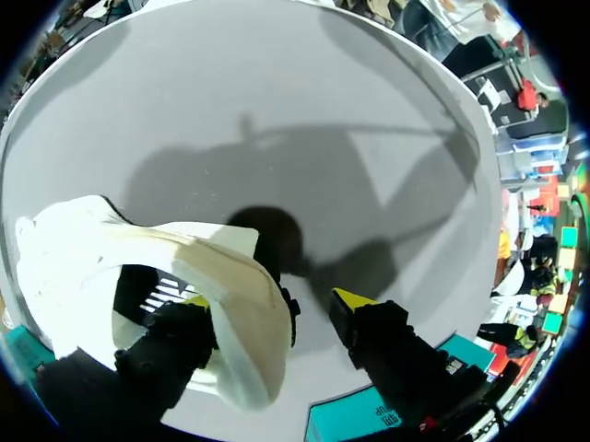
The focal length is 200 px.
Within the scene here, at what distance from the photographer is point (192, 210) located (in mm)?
146

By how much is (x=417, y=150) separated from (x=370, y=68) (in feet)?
0.408

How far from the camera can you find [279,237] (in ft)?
0.535

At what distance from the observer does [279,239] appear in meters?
0.163

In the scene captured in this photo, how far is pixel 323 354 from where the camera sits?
18.0cm

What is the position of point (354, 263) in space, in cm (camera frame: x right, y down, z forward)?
(6.6, 4.4, 18.1)

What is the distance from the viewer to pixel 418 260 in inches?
8.01

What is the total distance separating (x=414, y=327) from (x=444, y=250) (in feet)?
0.408

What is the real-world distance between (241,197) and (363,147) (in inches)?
5.10

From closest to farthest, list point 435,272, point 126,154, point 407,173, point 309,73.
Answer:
point 126,154 → point 309,73 → point 407,173 → point 435,272

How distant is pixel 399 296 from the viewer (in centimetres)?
19.9

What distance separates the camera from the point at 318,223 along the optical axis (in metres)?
0.170

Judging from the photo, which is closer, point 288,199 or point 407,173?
point 288,199

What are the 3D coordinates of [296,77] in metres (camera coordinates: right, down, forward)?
(0.009, -0.143, 0.159)

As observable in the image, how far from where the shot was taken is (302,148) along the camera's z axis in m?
0.164

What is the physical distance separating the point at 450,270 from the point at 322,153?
282 mm

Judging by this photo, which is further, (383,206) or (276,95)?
(383,206)
